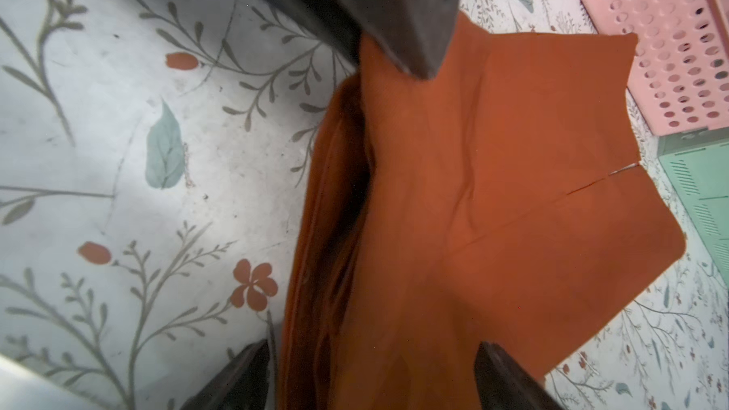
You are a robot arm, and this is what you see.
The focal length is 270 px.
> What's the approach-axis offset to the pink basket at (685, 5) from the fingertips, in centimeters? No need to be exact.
Something like 25 centimeters.
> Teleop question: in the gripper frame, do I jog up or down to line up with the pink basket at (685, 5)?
Go up.
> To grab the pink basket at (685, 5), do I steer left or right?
I'm going with right.
